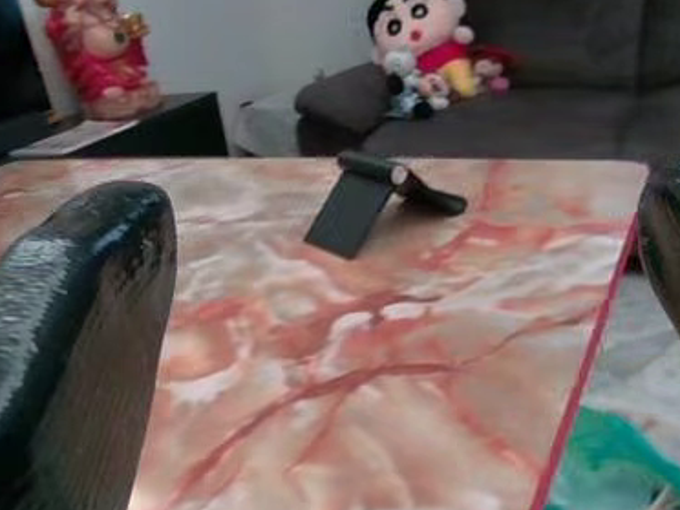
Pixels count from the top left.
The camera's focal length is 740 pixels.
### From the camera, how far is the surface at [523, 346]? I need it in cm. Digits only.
42.6

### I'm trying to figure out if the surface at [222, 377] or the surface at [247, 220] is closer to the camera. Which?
surface at [222, 377]

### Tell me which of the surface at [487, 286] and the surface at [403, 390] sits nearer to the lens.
surface at [403, 390]

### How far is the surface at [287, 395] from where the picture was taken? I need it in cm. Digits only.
41.5

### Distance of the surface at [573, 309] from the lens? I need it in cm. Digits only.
45.7

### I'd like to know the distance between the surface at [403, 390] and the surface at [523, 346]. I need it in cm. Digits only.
7.7

